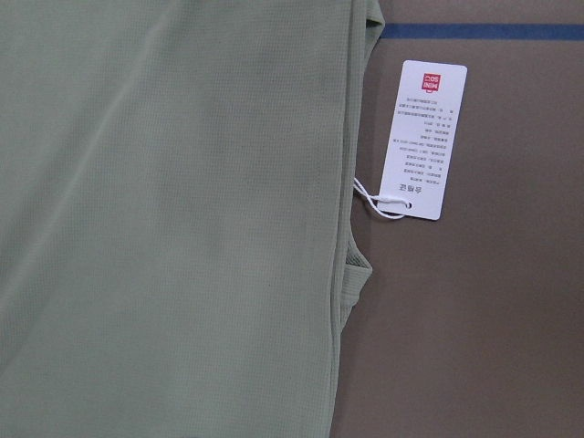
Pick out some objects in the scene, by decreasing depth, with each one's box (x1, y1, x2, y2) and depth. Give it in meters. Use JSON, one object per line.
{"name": "green folded cloth", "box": [0, 0, 383, 438], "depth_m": 0.296}
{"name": "white paper tag", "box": [378, 60, 467, 220], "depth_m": 0.273}

